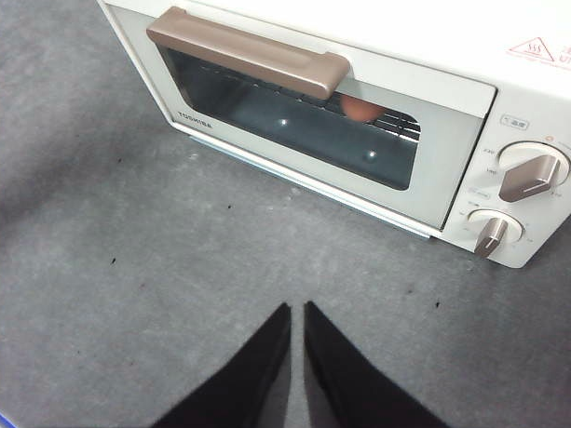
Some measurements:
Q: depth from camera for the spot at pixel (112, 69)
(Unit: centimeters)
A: The spot at pixel (112, 69) sits about 54.0 cm away.
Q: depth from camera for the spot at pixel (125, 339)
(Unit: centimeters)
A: The spot at pixel (125, 339) sits about 36.9 cm away.
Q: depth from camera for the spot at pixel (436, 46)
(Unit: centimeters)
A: The spot at pixel (436, 46) sits about 21.3 cm away.
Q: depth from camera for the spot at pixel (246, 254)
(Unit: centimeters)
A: The spot at pixel (246, 254) sits about 39.3 cm away.
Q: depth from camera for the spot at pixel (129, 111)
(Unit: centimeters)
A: The spot at pixel (129, 111) sits about 50.1 cm away.
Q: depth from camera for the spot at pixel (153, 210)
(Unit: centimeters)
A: The spot at pixel (153, 210) sits about 43.0 cm away.
